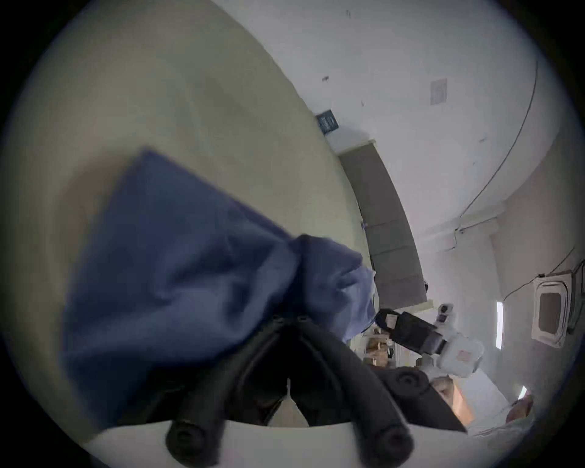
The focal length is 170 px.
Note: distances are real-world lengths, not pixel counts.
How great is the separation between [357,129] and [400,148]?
1.639 feet

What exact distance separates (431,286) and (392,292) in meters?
5.110

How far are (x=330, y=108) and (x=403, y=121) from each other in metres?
0.597

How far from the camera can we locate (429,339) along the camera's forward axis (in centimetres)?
17.6

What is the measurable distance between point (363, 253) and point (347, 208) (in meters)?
0.223

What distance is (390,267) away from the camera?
2.673 ft

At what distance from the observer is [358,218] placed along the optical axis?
840 millimetres

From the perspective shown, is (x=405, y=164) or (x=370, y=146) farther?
(x=405, y=164)

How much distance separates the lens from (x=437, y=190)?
185.6 centimetres

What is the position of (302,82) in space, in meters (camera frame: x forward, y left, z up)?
(0.708, -0.051, 0.838)

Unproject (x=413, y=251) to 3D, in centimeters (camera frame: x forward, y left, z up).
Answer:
(78.6, -64.8, -8.9)

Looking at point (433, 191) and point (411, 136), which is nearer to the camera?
point (411, 136)

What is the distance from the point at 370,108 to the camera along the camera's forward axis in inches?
34.32

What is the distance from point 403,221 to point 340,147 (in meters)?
0.744

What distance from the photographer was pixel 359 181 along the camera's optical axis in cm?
103.4

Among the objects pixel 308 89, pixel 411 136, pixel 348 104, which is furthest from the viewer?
pixel 411 136

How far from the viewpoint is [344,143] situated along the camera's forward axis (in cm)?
117.6

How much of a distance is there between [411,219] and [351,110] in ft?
8.495

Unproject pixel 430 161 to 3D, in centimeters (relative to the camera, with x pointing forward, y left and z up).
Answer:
(133.5, -145.0, 77.2)

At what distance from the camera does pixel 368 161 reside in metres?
1.050

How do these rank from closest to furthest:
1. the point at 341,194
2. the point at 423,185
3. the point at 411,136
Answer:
the point at 341,194 < the point at 411,136 < the point at 423,185

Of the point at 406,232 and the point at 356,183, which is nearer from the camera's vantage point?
the point at 406,232

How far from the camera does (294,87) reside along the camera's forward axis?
732 mm
